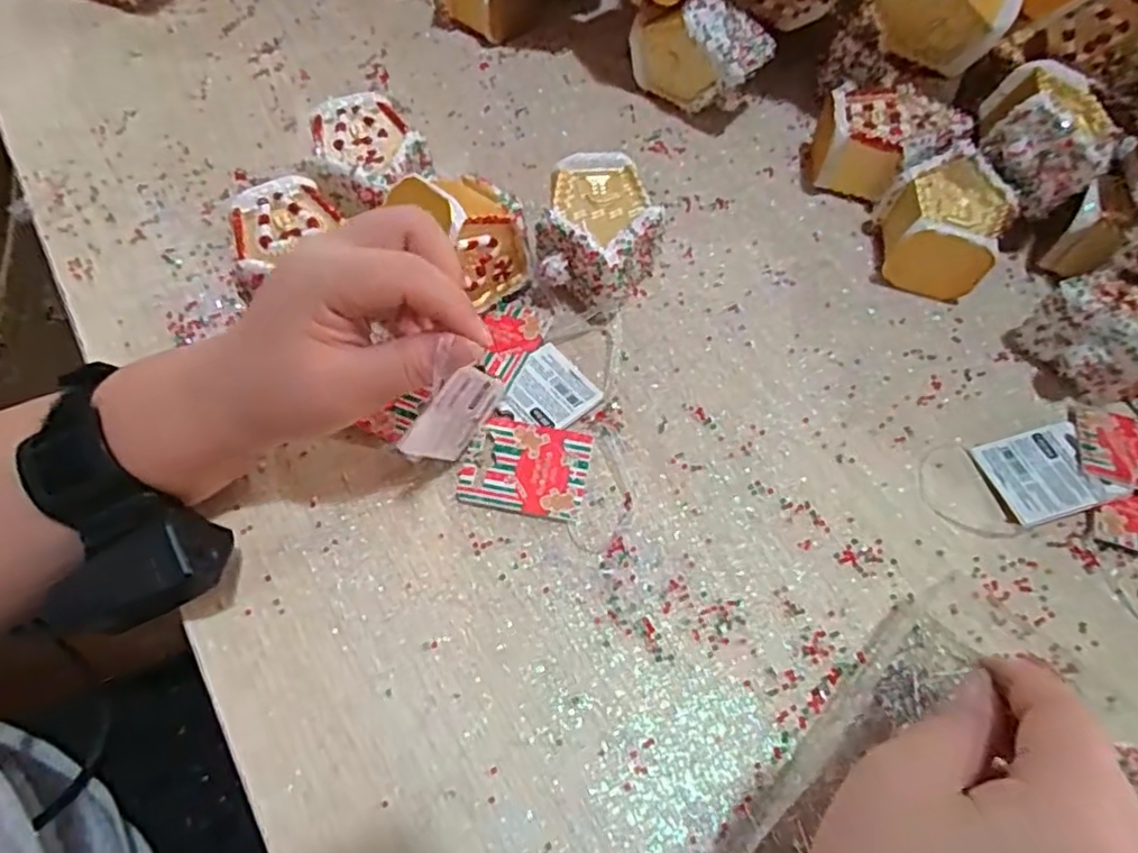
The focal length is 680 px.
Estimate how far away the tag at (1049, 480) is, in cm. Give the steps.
Opposite edges: (969, 449), (1129, 491)
Actual span: about 8.1 cm
Span in the image = sqrt((1129 - 969)^2 + (491 - 449)^2) = 165 px
Depth = focal length * actual span / span in the image = 680 * 8.1 / 165 = 33.4 cm
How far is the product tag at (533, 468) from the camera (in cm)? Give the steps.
Opposite edges: (462, 458), (586, 482)
Actual span: about 6.1 cm
Span in the image = sqrt((586 - 462)^2 + (482 - 458)^2) = 126 px
Depth = focal length * actual span / span in the image = 680 * 6.1 / 126 = 32.9 cm
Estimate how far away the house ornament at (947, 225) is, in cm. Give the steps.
Opposite edges: (953, 151), (952, 302)
Actual span: about 8.6 cm
Span in the image = sqrt((953 - 952)^2 + (302 - 151)^2) = 151 px
Depth = focal length * actual span / span in the image = 680 * 8.6 / 151 = 38.7 cm
